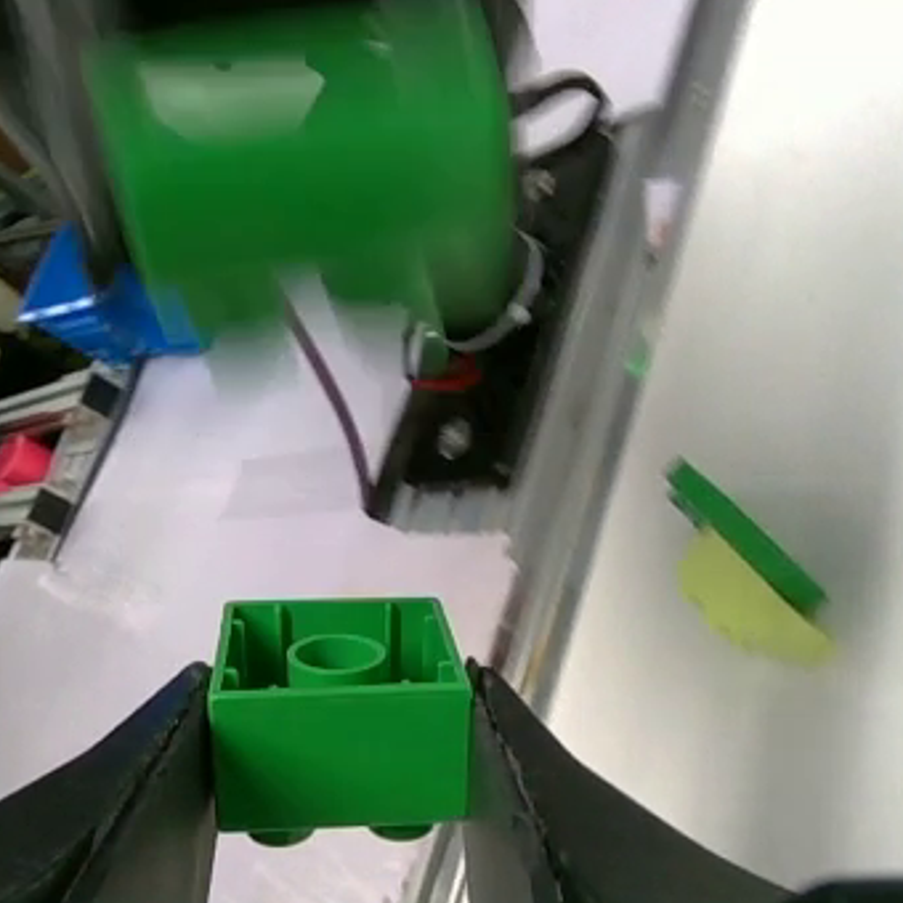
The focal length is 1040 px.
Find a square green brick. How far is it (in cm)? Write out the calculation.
Position in the image: (341, 699)
Endpoints: (211, 720), (471, 709)
Size in the image = sqrt((471 - 211)^2 + (720 - 709)^2) = 260 px
Physical size: about 3.2 cm
Depth = focal length * physical size / size in the image = 1040 * 3.2 / 260 = 12.8 cm
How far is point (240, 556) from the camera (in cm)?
63.2
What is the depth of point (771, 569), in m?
0.33
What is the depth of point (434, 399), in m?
0.54
